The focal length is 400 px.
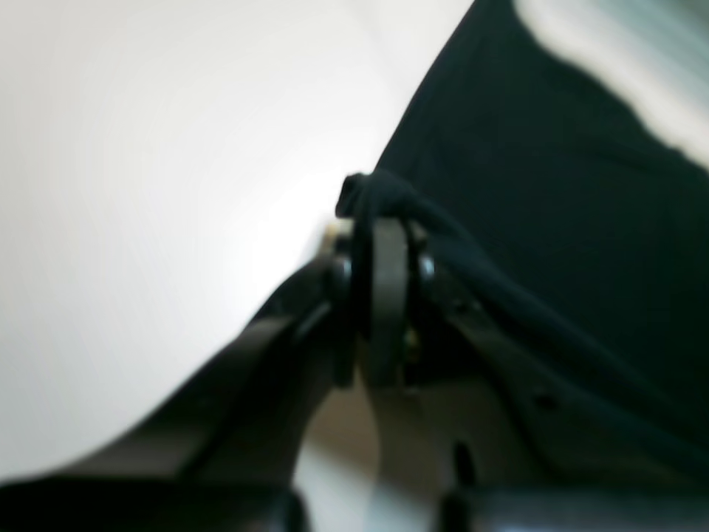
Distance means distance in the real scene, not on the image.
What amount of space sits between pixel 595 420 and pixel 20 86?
31.5 centimetres

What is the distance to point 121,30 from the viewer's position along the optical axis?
10.42 inches

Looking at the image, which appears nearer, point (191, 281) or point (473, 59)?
point (191, 281)

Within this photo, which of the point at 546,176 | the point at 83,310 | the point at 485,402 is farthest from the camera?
the point at 546,176

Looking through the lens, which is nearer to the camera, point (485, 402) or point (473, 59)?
point (485, 402)

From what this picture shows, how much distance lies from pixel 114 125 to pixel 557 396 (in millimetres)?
271

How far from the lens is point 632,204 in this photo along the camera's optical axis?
1.041ft

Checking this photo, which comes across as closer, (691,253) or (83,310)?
(83,310)

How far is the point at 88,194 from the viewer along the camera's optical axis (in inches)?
8.89

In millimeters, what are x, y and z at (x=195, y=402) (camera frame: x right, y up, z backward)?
(-24, -21, -61)

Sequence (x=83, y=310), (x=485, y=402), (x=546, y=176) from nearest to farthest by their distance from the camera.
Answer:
(x=485, y=402) < (x=83, y=310) < (x=546, y=176)

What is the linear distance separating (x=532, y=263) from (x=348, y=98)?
0.18 meters

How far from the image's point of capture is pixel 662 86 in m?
0.40

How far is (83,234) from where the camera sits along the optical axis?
0.716ft

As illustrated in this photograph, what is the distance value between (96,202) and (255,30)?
6.53 inches

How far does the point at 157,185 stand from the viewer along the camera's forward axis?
23.7 centimetres

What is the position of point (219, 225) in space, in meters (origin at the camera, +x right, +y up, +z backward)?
(-0.078, 0.023, -0.238)

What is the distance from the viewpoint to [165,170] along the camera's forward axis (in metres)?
0.24

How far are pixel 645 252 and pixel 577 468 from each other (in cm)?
32.8

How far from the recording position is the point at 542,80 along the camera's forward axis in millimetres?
342

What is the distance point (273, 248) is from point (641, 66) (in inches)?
16.64

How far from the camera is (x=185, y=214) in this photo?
0.23 meters

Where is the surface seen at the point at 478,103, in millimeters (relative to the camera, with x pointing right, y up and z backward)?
(98, 128, -314)
